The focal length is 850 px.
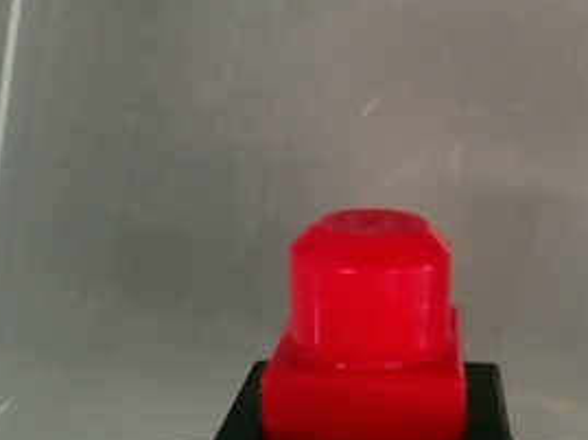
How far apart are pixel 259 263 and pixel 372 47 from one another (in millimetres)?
59

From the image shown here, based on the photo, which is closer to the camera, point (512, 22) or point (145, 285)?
point (512, 22)

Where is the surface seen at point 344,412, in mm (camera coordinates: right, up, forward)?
(8, -28, 130)

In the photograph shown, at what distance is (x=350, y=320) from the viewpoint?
0.428ft

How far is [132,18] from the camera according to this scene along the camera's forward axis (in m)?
0.196

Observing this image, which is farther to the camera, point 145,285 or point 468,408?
point 145,285

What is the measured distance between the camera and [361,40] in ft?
0.614

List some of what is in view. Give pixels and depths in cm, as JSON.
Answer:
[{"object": "bright red block", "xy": [366, 414], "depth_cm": 13.0}]

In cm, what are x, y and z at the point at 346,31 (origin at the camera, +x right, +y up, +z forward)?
(1.2, 4.2, 18.7)

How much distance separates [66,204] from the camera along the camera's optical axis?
0.703ft

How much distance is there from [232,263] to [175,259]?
0.55 inches

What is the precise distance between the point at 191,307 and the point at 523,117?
0.093 metres

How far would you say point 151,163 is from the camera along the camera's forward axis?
206 millimetres

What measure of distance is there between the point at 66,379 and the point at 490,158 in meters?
0.120

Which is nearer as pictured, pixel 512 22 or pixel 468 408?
pixel 468 408

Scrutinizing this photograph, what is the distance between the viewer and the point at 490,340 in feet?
0.671

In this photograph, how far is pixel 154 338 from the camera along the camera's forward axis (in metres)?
0.221

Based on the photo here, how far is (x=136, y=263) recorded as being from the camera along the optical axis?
215mm
